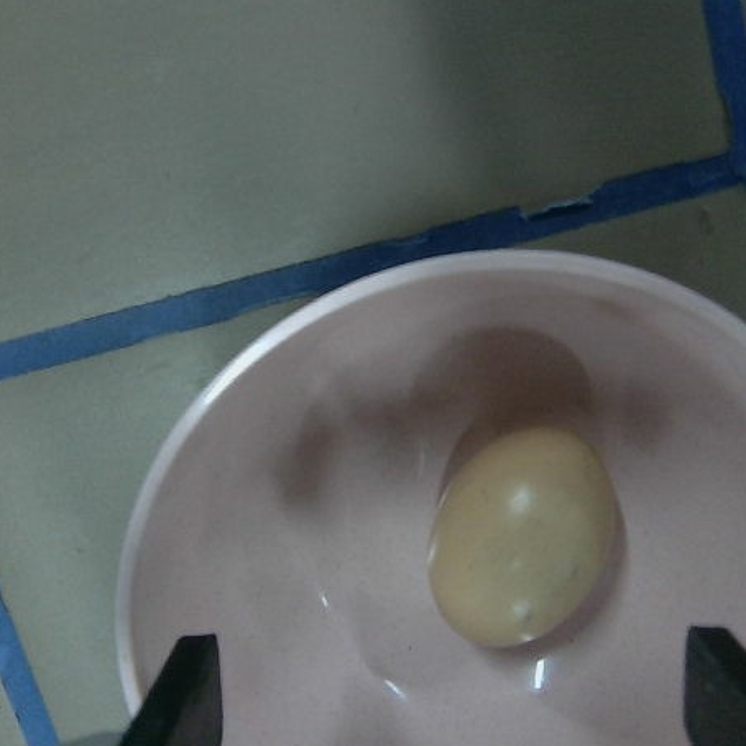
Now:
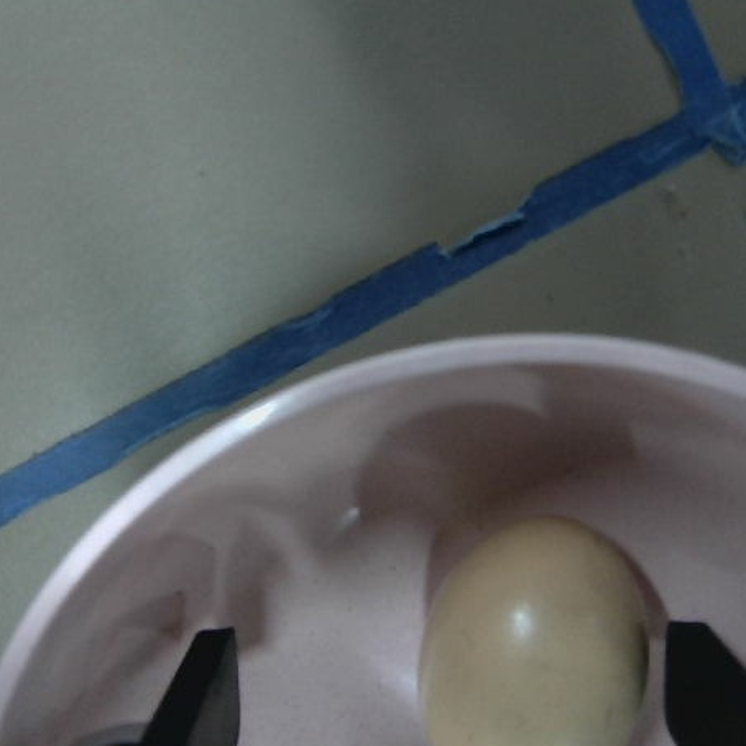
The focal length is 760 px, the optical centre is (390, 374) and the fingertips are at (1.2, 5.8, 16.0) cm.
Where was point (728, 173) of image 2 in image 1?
out of view
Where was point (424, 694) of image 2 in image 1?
[433, 547]
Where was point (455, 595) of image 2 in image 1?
[474, 470]
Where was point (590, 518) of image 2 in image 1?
[588, 439]
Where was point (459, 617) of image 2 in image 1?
[476, 483]
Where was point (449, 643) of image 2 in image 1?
[466, 498]
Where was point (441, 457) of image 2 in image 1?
[485, 367]
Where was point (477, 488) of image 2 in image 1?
[504, 402]
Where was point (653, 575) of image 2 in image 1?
[621, 501]
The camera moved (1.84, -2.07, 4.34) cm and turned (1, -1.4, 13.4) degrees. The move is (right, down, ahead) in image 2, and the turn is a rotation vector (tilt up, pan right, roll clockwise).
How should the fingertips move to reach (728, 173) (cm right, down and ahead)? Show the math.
Match in image 1: out of view, so can't triangulate
Estimated depth ≈ 15.5 cm
Right of the camera = (x − centre x) × depth / focal length = (728 − 390) × 15.5 / 760 = 6.9 cm
Down from the camera = (y − centre y) × depth / focal length = (173 − 374) × 15.5 / 760 = -4.1 cm
Offset = (right, down, depth) − fingertips = (6.9, -4.1, 15.5) − (1.2, 5.8, 16.0) = (5.7, -9.9, -0.5) cm
Between the fingers? no
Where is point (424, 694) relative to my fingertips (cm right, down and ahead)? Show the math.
Match in image 1: (433, 547)
Lens distortion: small
Without the rotation = (433, 547) rotated by (-1, 1.4, -13.4) degrees = (492, 544)
Parallax in y = 544 − 694 = -150 px
Pixels from centre = 544 − 374 = 170 px
Depth = (focal length × move down − pixels from centre × move ahead) / parallax = (760 × (-2.07) − 170 × 4.34) / (-150) = (-1573.2 − 737.8) / (-150) = -2311 / (-150) = 15.4 cm
Right of the camera = (x − centre x) × depth / focal length = (424 − 390) × 15.4 / 760 = 0.7 cm
Down from the camera = (y − centre y) × depth / focal length = (694 − 374) × 15.4 / 760 = 6.5 cm
Offset = (right, down, depth) − fingertips = (0.7, 6.5, 15.4) − (1.2, 5.8, 16.0) = (-0.5, 0.7, -0.6) cm
Between the fingers? yes
